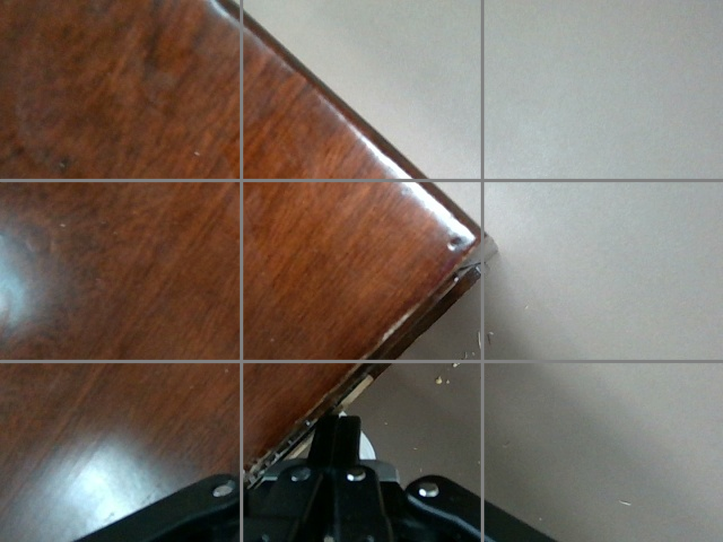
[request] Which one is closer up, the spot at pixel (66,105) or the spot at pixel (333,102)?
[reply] The spot at pixel (333,102).
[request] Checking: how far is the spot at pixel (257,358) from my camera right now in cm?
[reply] Approximately 12.2 cm.
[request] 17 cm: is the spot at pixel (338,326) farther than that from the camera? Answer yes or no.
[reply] No.
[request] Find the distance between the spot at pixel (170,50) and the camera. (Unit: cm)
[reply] Approximately 12.4 cm.
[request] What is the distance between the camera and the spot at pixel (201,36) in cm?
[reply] Approximately 12.1 cm.
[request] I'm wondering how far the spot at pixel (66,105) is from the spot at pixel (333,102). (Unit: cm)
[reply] Approximately 9.0 cm.
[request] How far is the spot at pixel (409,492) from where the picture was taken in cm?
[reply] Approximately 10.6 cm.
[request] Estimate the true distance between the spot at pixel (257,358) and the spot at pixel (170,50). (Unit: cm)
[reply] Approximately 9.1 cm.
